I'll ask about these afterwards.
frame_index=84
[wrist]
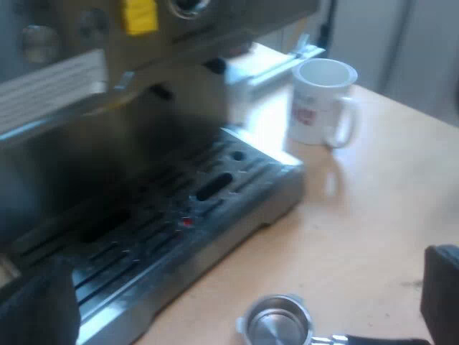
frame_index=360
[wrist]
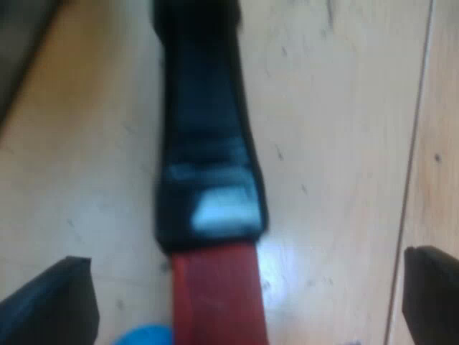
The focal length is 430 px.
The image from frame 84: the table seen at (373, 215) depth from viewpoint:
20.5 in
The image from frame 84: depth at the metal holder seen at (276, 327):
15.0 in
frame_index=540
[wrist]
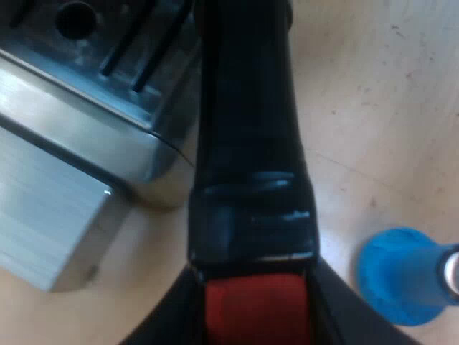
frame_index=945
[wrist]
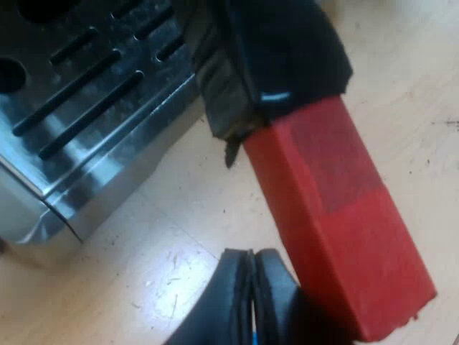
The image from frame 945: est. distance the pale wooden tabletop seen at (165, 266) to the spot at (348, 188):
7.8 in
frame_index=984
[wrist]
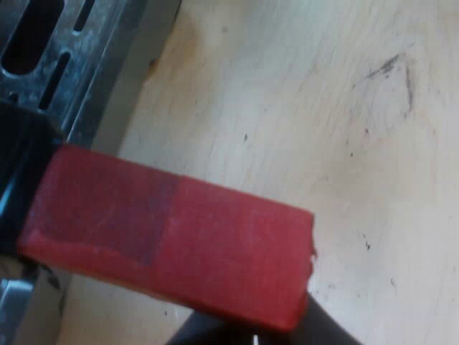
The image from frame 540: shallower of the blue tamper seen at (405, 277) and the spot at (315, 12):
the blue tamper seen at (405, 277)
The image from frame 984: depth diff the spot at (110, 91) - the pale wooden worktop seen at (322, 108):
-2.7 in
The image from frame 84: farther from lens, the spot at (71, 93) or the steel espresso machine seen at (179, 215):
the steel espresso machine seen at (179, 215)
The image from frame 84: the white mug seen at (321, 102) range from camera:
22.5 in
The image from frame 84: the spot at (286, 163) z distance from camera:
19.6 in
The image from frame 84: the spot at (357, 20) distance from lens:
61.7 in
